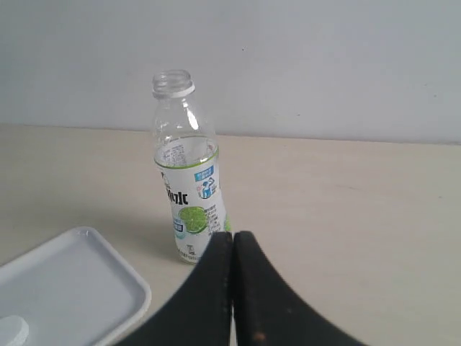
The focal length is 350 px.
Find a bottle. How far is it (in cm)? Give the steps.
Pixel: (189, 181)
Edge pixels: (160, 172), (218, 156)
Apparent span = √((218 - 160)² + (172 - 156)²) = 60 px
Physical span ≈ 6.5 cm
Depth = focal length × physical span / apparent span = 350 × 6.5 / 60 = 37.9 cm
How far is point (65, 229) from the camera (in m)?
0.53
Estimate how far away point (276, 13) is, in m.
0.56
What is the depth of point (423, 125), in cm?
60.2
